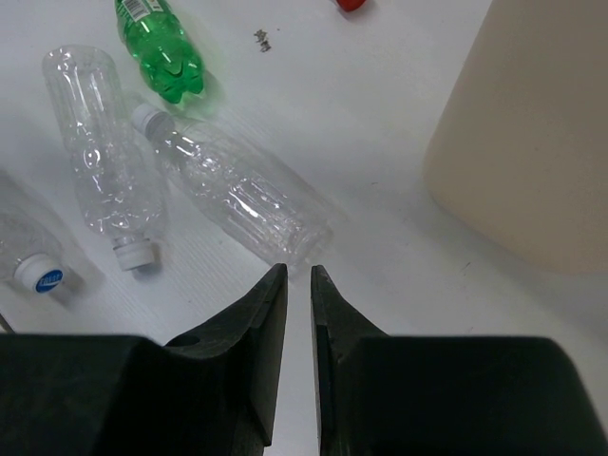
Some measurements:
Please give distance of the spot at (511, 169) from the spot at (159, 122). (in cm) 30.3 cm
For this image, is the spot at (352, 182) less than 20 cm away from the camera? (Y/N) N
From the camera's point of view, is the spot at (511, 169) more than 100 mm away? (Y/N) Y
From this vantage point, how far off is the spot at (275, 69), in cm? 40.6 cm
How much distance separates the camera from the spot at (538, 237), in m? 0.265 m
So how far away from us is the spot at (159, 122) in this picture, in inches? 13.9 in
